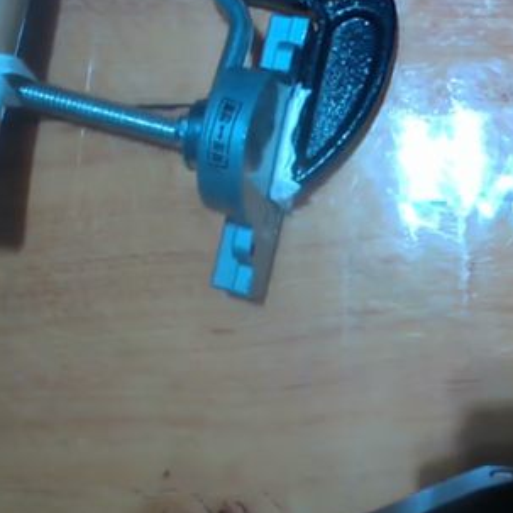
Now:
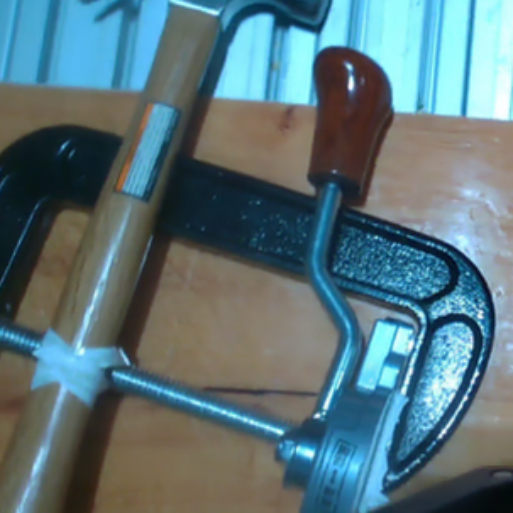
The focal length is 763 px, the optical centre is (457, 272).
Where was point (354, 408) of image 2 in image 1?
[239, 72]
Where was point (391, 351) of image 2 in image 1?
[287, 40]
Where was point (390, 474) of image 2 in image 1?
[300, 167]
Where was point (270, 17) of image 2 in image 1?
out of view
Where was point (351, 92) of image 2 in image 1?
out of view
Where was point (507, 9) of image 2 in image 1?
out of view
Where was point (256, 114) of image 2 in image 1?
out of view
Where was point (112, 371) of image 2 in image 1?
[19, 86]
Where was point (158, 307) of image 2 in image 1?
[62, 30]
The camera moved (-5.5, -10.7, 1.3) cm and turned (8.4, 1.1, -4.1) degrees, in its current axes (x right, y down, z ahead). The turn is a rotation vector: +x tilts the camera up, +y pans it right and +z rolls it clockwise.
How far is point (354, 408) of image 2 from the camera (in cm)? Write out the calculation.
In image 1: (239, 72)
Lens distortion: small
Corrected for the turn = (239, 72) rotated by (-8.4, -1.1, 4.1) degrees = (240, 172)
Shift in y = 172 - 408 = -236 px
Pixels from centre = 172 - 272 = -100 px
Depth = (focal length × move down - pixels from centre × move ahead) / shift = (763 × (-10.7) - (-100) × 1.3) / (-236) = (-8164.1 - (-130)) / (-236) = -8034.1 / (-236) = 34.0 cm
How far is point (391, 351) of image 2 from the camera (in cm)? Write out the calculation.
In image 1: (287, 40)
Lens distortion: small
Corrected for the turn = (287, 40) rotated by (-8.4, -1.1, 4.1) degrees = (290, 145)
Shift in y = 145 - 351 = -206 px
Pixels from centre = 145 - 272 = -127 px
Depth = (focal length × move down - pixels from centre × move ahead) / shift = (763 × (-10.7) - (-127) × 1.3) / (-206) = (-8164.1 - (-165.1)) / (-206) = -7999 / (-206) = 38.8 cm
